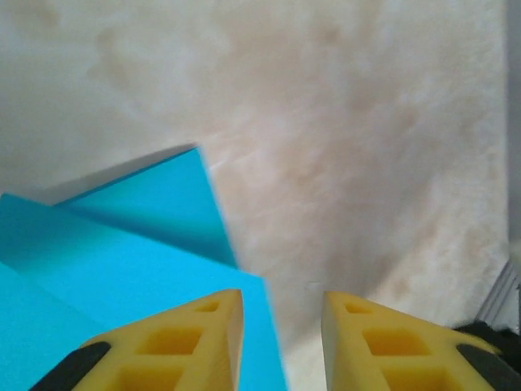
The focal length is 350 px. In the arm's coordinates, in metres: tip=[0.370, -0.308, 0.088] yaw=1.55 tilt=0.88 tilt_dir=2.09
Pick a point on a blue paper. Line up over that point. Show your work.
Blue paper: at (119, 277)
Where the gripper would land: (162, 260)
Offset right in the image: about -0.016 m
Offset up in the image: about -0.003 m
Image right, in the arm's axes = (cos(yaw), sin(yaw)) = (cos(1.55), sin(1.55)) = (0.021, 1.000)
Image up, in the arm's axes = (-sin(yaw), cos(yaw)) = (-1.000, 0.021)
Move = offset right * image right + offset up * image up = -0.016 * (0.021, 1.000) + (-0.003) * (-1.000, 0.021) = (0.003, -0.016) m
Goal = tip + move = (0.370, -0.308) + (0.003, -0.016) = (0.373, -0.324) m
Distance to move = sqrt(0.003^2 + (-0.016)^2) = 0.016 m
Lined up to begin with (within 0.02 m)? 0.016 < 0.02, so yes
